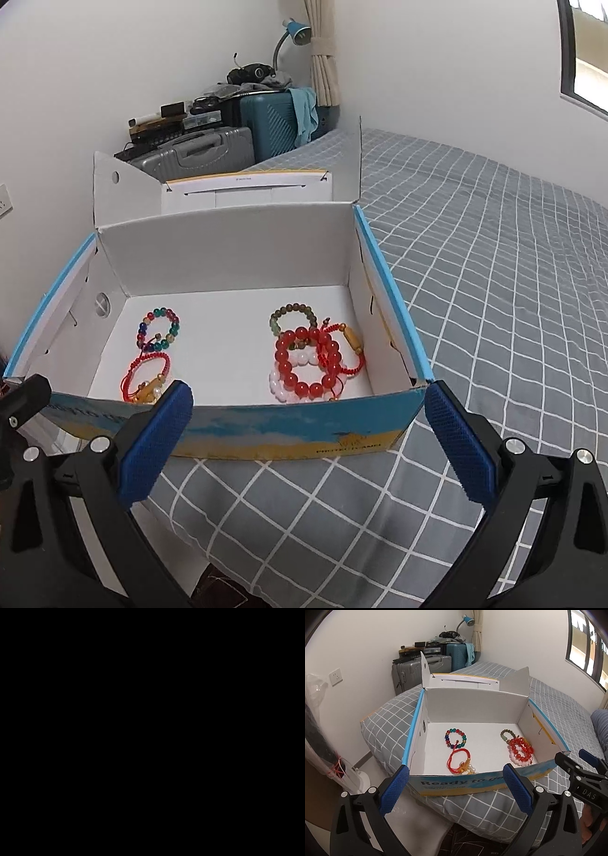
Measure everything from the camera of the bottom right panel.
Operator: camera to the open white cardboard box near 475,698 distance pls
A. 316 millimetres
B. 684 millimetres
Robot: A
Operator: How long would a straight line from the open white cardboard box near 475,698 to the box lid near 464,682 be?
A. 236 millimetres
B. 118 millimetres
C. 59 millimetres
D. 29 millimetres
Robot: A
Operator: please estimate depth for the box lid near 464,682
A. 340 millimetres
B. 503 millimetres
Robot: B
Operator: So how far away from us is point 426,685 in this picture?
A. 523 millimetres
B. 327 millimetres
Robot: B
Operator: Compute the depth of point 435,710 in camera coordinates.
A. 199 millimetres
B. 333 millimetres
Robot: B
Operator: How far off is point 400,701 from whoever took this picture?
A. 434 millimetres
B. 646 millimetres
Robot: A
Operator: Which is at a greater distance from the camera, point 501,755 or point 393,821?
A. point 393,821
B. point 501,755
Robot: A
